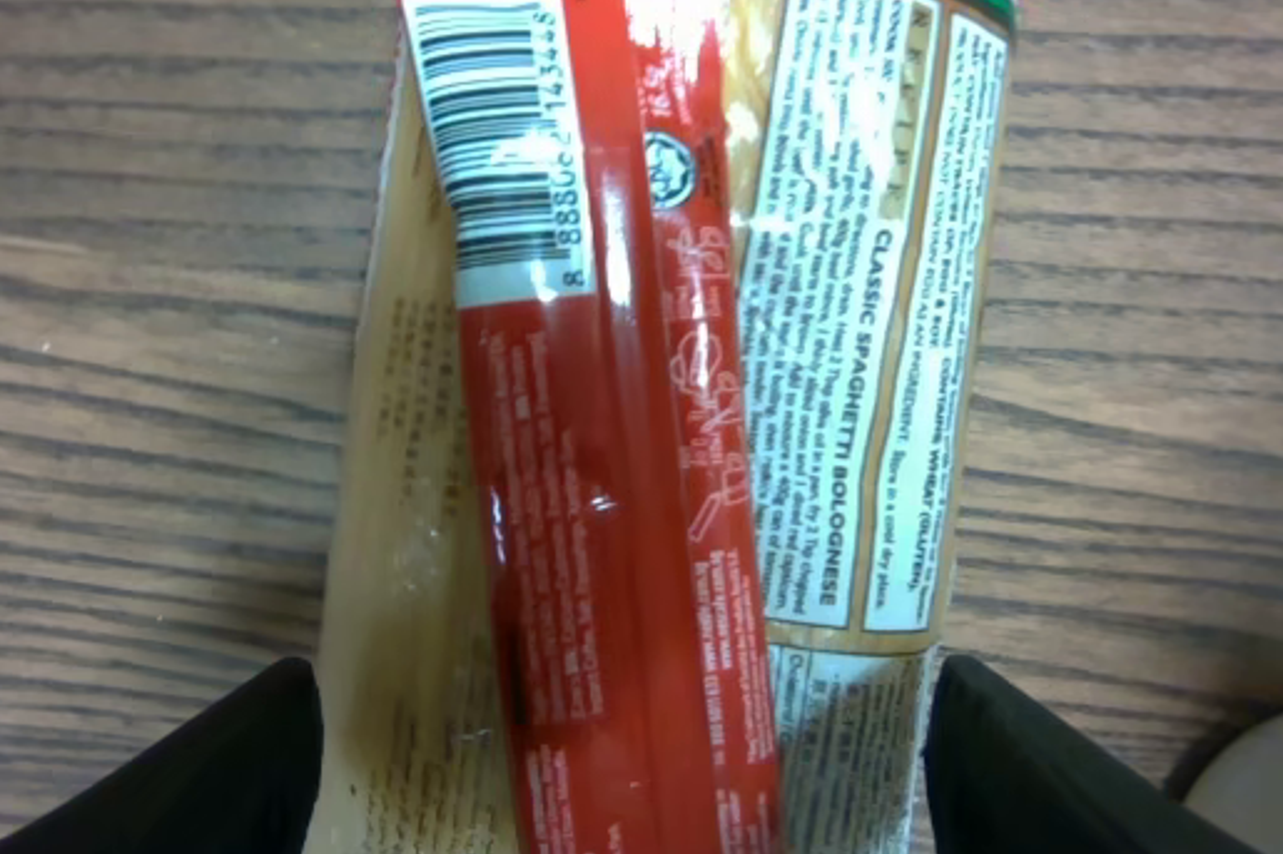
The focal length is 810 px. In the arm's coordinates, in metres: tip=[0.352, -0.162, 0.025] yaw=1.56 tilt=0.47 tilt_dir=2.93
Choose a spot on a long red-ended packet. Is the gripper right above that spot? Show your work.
Long red-ended packet: at (641, 735)
Where the gripper would land: (606, 704)
Offset right in the image ≈ 0.003 m
Offset up in the image ≈ 0.001 m
Image right, in the arm's axes = (cos(yaw), sin(yaw)) = (cos(1.56), sin(1.56)) = (0.011, 1.000)
Image up, in the arm's axes = (-sin(yaw), cos(yaw)) = (-1.000, 0.011)
Move = offset right × image right + offset up × image up = 0.003 × (0.011, 1.000) + 0.001 × (-1.000, 0.011) = (-0.001, 0.003) m
New position = tip + move = (0.352, -0.162) + (-0.001, 0.003) = (0.351, -0.159) m
Distance to move = √((-0.001)² + 0.003²) = 0.003 m
Lined up (within 0.02 m)? 0.003 < 0.02, so yes
